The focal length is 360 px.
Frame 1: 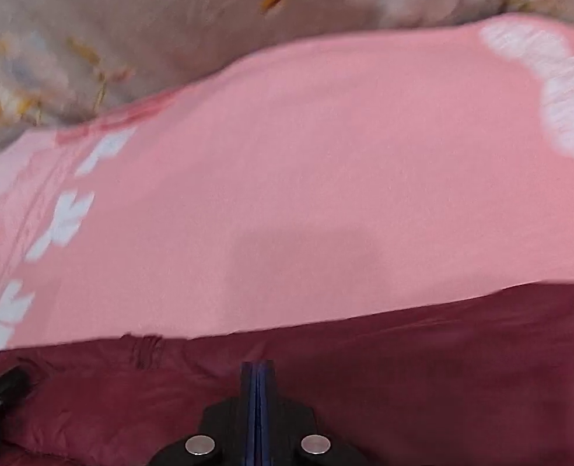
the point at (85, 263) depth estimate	31.8 cm
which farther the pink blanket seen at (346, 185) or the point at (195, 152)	the point at (195, 152)
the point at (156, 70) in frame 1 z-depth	48.0 cm
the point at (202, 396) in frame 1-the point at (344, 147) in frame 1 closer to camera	the point at (202, 396) in frame 1
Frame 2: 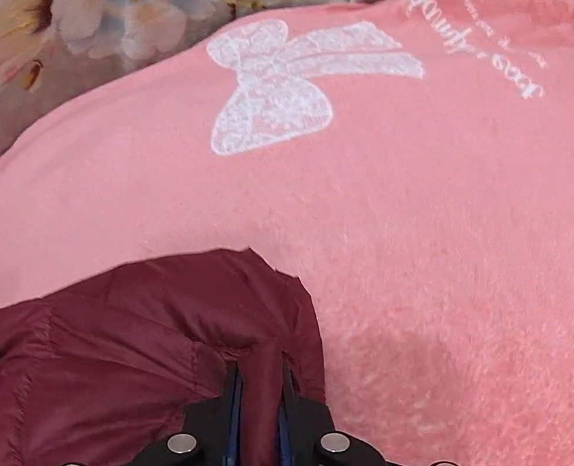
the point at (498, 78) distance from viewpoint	27.7 cm
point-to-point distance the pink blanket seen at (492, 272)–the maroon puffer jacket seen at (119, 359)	17.6 cm
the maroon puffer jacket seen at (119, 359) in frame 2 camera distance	11.3 cm
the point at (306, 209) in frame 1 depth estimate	24.9 cm
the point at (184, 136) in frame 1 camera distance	39.3 cm
